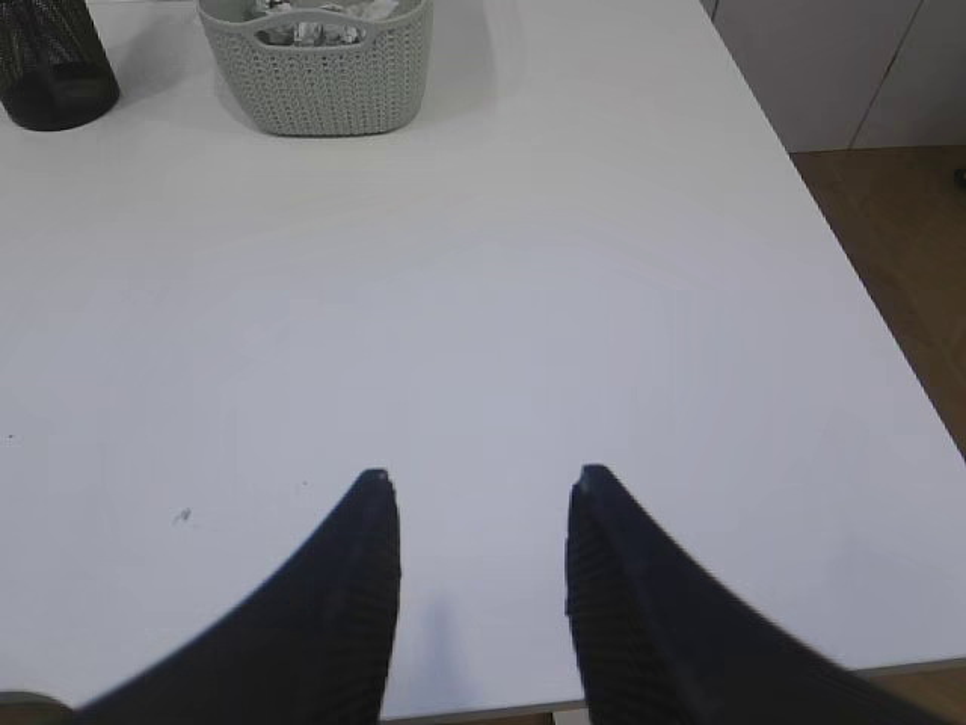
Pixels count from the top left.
i need the depth for the basket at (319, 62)
Measure in cm. Leave out the unit.
Answer: 48.0
From the jaws, how far left or right is the basket? Measure in cm. Leave out the unit. Use signs: + is right.
Answer: -9.5
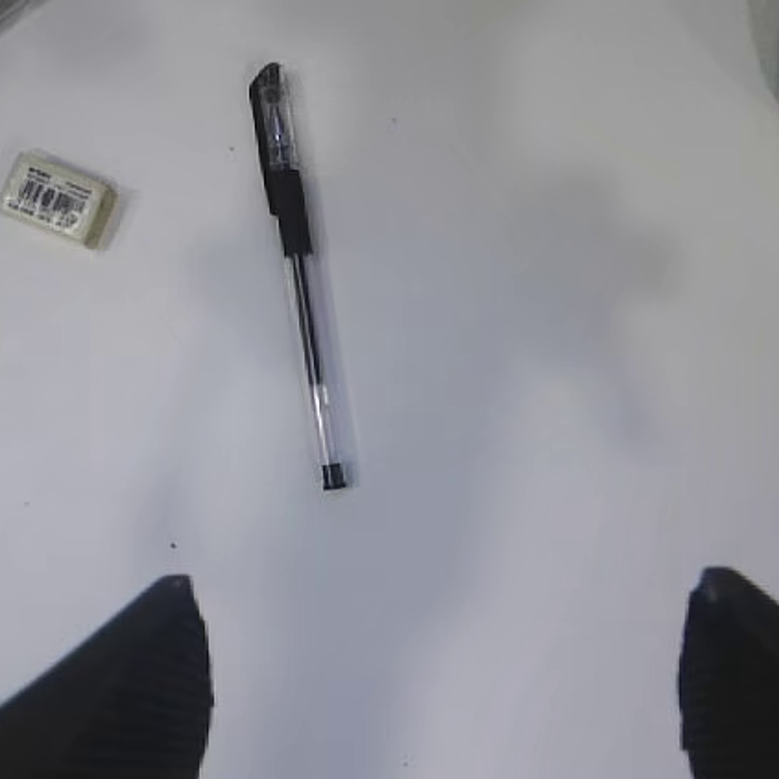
i need the depth for the pen
Measure in cm. Leave out the unit.
Answer: 31.9
From the jaws, how far left or right is the eraser? Measure in cm. Leave out the unit. Use signs: + is right.
Answer: -12.8
